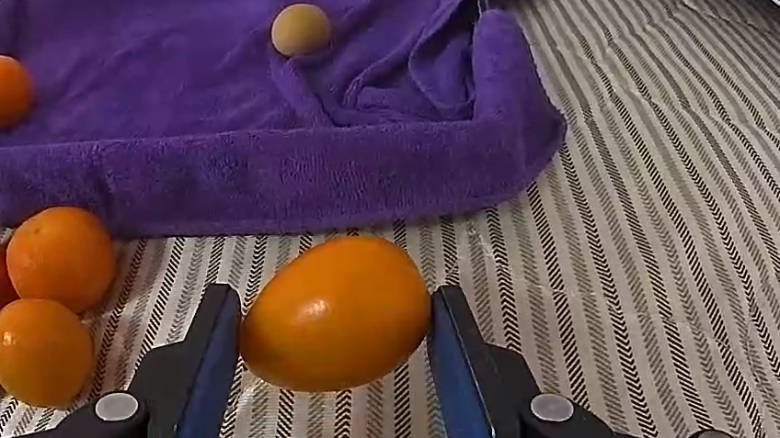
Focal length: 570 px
> Give me the width of the smooth oval orange-yellow fruit at pixel (340, 311), please. Answer in millimeters. A rough figure will do. Digits only.
39
> Is the smooth oval orange-yellow fruit at pixel (340, 311) or the striped bedcover the nearer one?
smooth oval orange-yellow fruit
